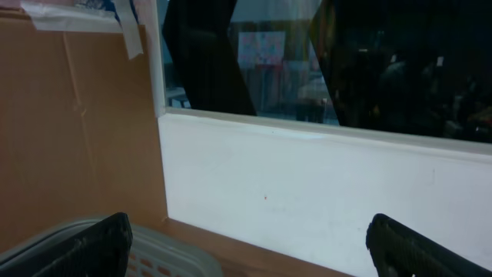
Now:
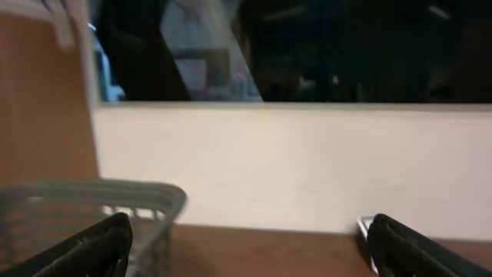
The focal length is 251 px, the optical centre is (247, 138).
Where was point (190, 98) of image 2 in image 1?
[254, 112]
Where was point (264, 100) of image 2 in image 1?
[338, 121]
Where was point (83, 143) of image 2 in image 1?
[150, 149]
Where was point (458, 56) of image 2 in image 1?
out of view
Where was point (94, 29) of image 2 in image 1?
[162, 33]
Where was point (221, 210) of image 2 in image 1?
[278, 234]
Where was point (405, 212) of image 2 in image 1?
out of view
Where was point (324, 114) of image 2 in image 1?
[424, 151]
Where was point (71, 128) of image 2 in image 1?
[139, 136]
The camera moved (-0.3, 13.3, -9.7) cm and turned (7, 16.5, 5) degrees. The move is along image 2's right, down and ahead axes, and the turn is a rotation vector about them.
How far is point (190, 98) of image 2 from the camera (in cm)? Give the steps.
In image 1: (254, 112)
Lens distortion: small
Corrected for the turn = (254, 112) rotated by (-7, -16.5, -5) degrees = (179, 145)
Parallax in y = 145 - 98 = 47 px
Pixels from centre = 145 - 138 = 7 px
Depth = (focal length × move down - pixels from centre × move ahead) / parallax = (251 × 13.3 - 7 × (-9.7)) / 47 = (3338.3 - (-67.9)) / 47 = 3406.2 / 47 = 72.5 cm
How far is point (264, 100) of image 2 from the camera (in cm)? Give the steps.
In image 1: (338, 121)
Lens distortion: small
Corrected for the turn = (338, 121) rotated by (-7, -16.5, -5) degrees = (262, 148)
Parallax in y = 148 - 100 = 48 px
Pixels from centre = 148 - 138 = 10 px
Depth = (focal length × move down - pixels from centre × move ahead) / parallax = (251 × 13.3 - 10 × (-9.7)) / 48 = (3338.3 - (-97)) / 48 = 3435.3 / 48 = 71.6 cm
